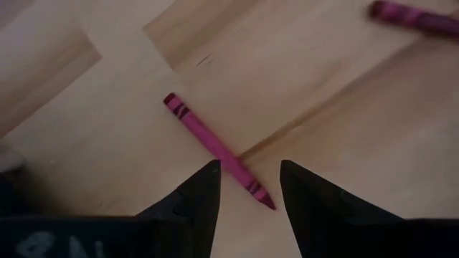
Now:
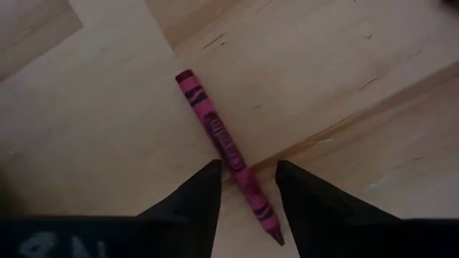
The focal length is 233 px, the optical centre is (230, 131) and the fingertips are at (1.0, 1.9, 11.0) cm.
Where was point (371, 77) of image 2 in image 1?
[324, 77]
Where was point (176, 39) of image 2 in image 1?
[174, 62]
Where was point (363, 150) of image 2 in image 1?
[322, 134]
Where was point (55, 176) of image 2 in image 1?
[86, 177]
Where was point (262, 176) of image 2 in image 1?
[249, 161]
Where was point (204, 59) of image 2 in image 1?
[197, 74]
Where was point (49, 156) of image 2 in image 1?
[80, 162]
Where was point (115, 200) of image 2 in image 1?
[133, 192]
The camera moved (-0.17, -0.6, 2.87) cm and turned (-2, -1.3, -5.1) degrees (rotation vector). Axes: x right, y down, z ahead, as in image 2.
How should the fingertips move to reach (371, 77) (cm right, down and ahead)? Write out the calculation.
In image 1: (324, 77)
Lens distortion: small
Corrected for the turn = (324, 77) rotated by (2, 1.3, 5.1) degrees = (336, 77)
Shift in x = 336 - 371 = -35 px
Pixels from centre = 336 - 230 = 106 px
Depth = (focal length * move right - pixels from centre * move ahead) / shift = (233 * (-0.17) - 106 * 2.87) / (-35) = (-39.61 - 304.22) / (-35) = -343.83 / (-35) = 9.8 cm
Right of the camera = (x - centre x) * depth / focal length = (371 - 230) * 9.8 / 233 = 5.9 cm
Down from the camera = (y - centre y) * depth / focal length = (77 - 131) * 9.8 / 233 = -2.3 cm
From the fingertips = (right, down, depth) - fingertips = (5.9, -2.3, 9.8) - (1.0, 1.9, 11.0) = (4.9, -4.2, -1.2) cm
Between the fingers? no
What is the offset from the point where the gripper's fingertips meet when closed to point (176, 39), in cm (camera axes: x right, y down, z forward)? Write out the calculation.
In image 1: (174, 62)
Lens distortion: small
Corrected for the turn = (174, 62) rotated by (2, 1.3, 5.1) degrees = (186, 49)
Shift in x = 186 - 176 = 10 px
Pixels from centre = 186 - 230 = -44 px
Depth = (focal length * move right - pixels from centre * move ahead) / shift = (233 * (-0.17) - (-44) * 2.87) / 10 = (-39.61 - (-126.28)) / 10 = 86.67 / 10 = 8.7 cm
Right of the camera = (x - centre x) * depth / focal length = (176 - 230) * 8.7 / 233 = -2.0 cm
Down from the camera = (y - centre y) * depth / focal length = (39 - 131) * 8.7 / 233 = -3.4 cm
From the fingertips = (right, down, depth) - fingertips = (-2.0, -3.4, 8.7) - (1.0, 1.9, 11.0) = (-3.0, -5.3, -2.3) cm
Between the fingers? no
